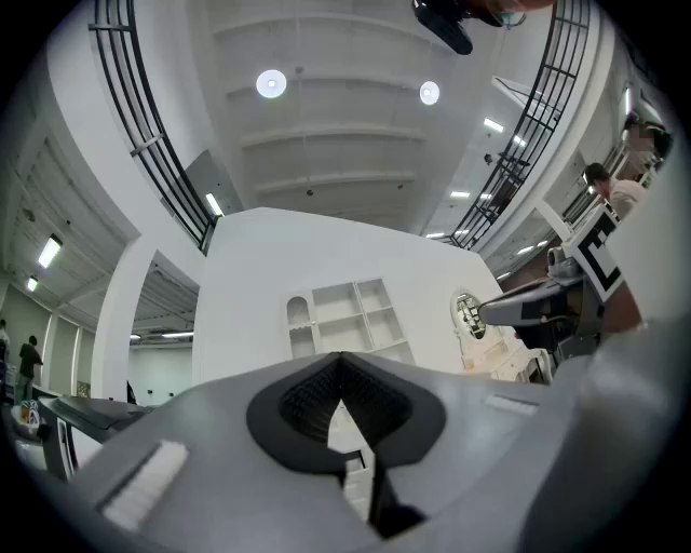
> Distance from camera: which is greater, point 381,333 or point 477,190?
Point 477,190.
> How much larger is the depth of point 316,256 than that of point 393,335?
1.6 feet.
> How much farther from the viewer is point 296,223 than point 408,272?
1.3 feet.
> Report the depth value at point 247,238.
6.9 feet.
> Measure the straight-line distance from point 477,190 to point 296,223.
24.2 feet.
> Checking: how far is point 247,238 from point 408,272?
7.3 feet.
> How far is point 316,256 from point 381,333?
3.7 feet.
